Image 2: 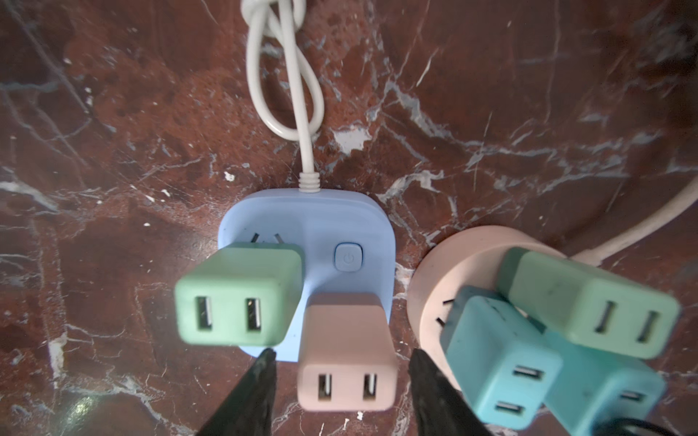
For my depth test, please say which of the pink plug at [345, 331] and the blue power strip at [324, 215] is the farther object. blue power strip
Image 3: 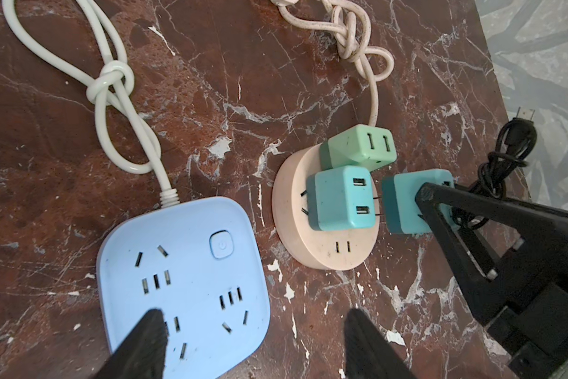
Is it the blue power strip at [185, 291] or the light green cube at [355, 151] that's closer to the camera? blue power strip
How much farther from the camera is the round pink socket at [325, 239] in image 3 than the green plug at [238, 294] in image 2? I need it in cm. 16.2
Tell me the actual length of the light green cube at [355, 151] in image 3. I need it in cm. 5.6
